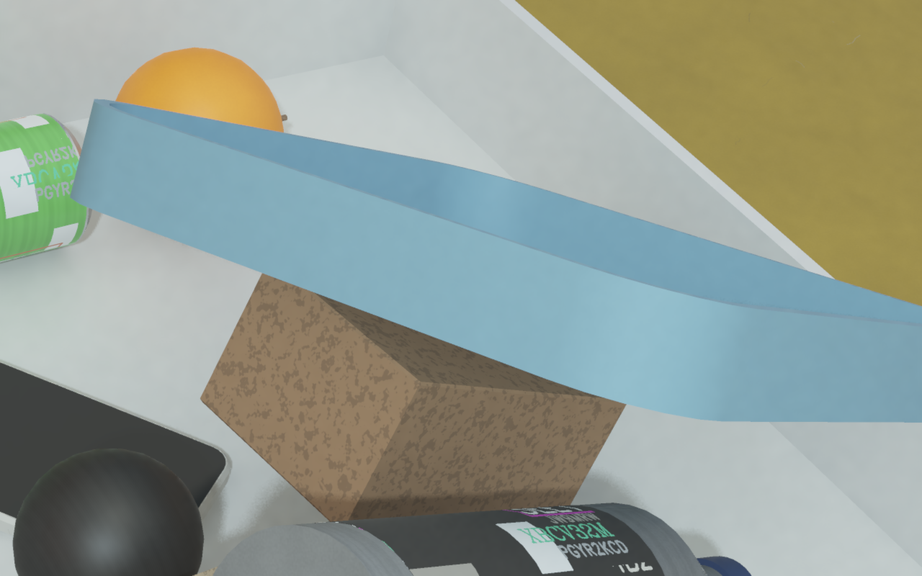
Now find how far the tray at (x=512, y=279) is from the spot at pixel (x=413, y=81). Approximately 446 mm.
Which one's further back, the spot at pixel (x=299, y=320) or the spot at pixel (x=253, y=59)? The spot at pixel (x=253, y=59).
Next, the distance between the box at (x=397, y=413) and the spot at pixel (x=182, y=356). Approximately 212 mm.
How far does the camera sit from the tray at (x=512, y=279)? Approximately 538 mm.
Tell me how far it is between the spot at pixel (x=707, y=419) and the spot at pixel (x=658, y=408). Approximately 17 mm.
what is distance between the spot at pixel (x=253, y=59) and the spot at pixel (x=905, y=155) Approximately 333 mm.
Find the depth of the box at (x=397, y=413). Approximately 595 mm.
